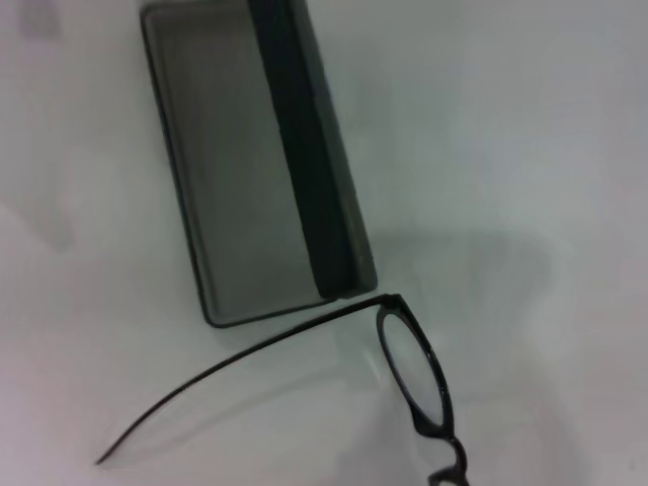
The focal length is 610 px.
Along the camera's viewing axis, the case @ (253, 152) is 31.9 centimetres out.
The range from the camera to the spot at (3, 89) is 29.1 centimetres.
Measured from the camera, the spot at (64, 88) is 30.0 centimetres away.
From the look of it, the spot at (387, 163) is 34.0 centimetres from the camera.
Between the spot at (466, 88) and the case @ (253, 152), the distance is 13.6 centimetres.
Seen from the camera, the spot at (536, 413) lies at a depth of 34.2 centimetres.
The camera depth at the spot at (68, 308) is 28.5 centimetres.
